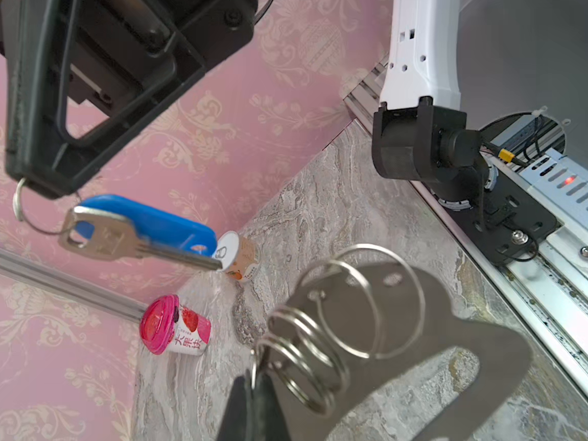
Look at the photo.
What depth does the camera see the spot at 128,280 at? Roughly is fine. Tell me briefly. 0.85m or so.
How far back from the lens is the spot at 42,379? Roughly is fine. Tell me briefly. I'd estimate 0.65m.
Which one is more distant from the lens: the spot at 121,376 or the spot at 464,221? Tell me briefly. The spot at 121,376 is more distant.
